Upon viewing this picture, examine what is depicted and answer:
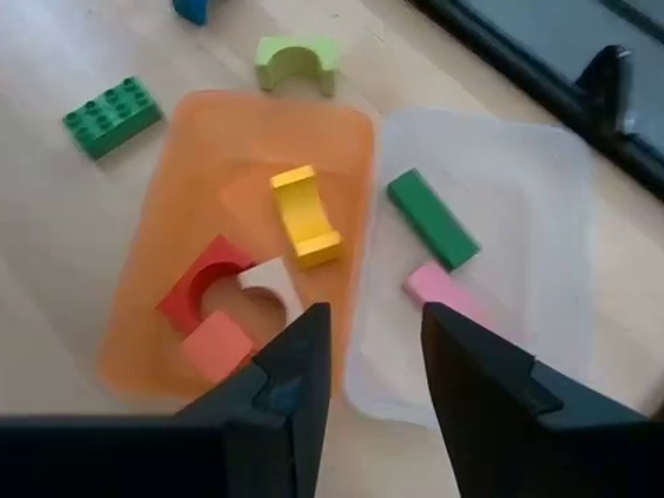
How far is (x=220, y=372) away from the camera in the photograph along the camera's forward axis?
0.240 meters

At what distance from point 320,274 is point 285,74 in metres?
0.171

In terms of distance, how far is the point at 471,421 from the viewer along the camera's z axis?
83mm

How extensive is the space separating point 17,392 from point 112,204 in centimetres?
14.1

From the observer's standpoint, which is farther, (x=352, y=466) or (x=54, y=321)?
(x=54, y=321)

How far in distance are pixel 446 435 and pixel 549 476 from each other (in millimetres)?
40

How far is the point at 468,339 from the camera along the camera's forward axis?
8.3cm

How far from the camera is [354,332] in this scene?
1.007 feet

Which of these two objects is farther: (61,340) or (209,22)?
(209,22)

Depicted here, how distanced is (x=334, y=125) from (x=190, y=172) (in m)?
0.107

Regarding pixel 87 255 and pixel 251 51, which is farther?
pixel 251 51

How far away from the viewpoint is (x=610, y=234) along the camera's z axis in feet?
1.078

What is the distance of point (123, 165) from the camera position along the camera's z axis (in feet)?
1.144

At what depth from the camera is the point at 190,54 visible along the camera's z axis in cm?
38.2

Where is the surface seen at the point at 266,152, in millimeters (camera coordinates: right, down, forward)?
(-50, -73, 343)

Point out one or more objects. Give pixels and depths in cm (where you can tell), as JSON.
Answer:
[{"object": "yellow arched block", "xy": [305, 215], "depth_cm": 30.7}, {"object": "pink block", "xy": [441, 292]}, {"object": "orange tray", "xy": [159, 270], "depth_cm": 29.5}, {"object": "clear tray", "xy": [533, 242]}, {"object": "green bar", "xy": [430, 219], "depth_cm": 31.7}]

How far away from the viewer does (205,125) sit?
308mm

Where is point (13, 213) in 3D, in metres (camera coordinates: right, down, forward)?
(-0.238, -0.026, 0.336)
